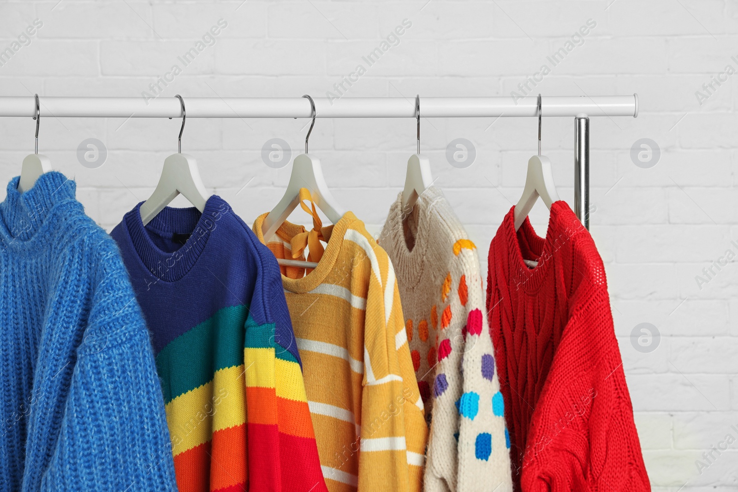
> Measure the width of the metal support pole from the image.
0.02m
> Checking: how far is the metal support pole from my camera right now?
1.31m
> Figure out the length of the hanger hook at pixel 38,121.
0.08m
> What's the depth of the white wooden hanger at pixel 291,196 in this frame?
1.25m
